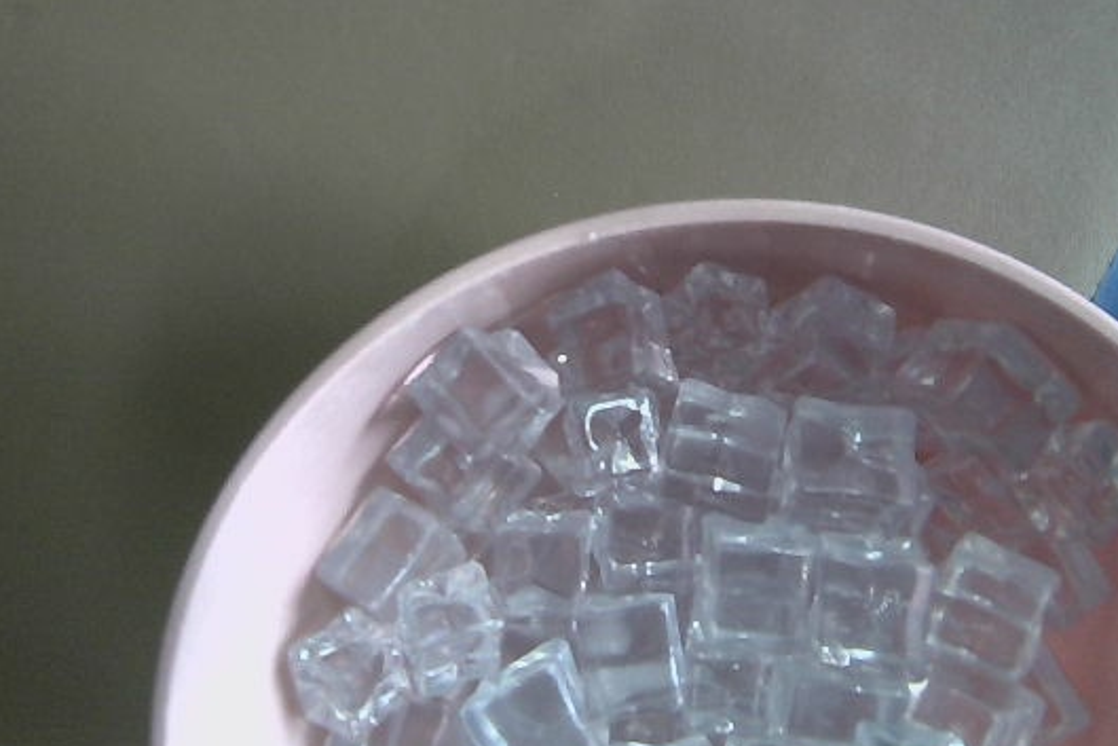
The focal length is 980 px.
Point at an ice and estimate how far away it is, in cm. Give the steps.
Position in the image: (523, 715)
Edge pixels: (475, 742), (585, 703)
Size in the image = √((585 - 475)² + (742 - 703)²) = 117 px
Real size ≈ 2.4 cm
Distance = focal length × real size / size in the image = 980 × 2.4 / 117 = 20.1 cm
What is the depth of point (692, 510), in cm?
21.0
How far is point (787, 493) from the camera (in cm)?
20.6
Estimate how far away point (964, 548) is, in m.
0.20
